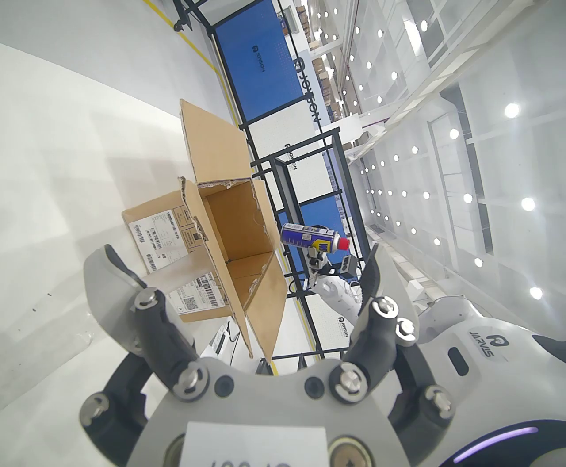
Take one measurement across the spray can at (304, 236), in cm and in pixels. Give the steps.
Physical span ≈ 18.5 cm
Edges: (281, 232), (349, 245)
Span in pixels = √((349 − 281)² + (245 − 232)²) = 69 px
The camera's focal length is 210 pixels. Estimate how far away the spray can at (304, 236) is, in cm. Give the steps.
Depth = focal length × physical span / span in pixels = 210 × 18.5 / 69 = 56.3 cm
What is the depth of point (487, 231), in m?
3.776
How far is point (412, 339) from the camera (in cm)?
7.8
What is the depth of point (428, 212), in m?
4.843
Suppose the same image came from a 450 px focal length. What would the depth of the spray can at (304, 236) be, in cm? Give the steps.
Depth = focal length × physical span / span in pixels = 450 × 18.5 / 69 = 120.7 cm
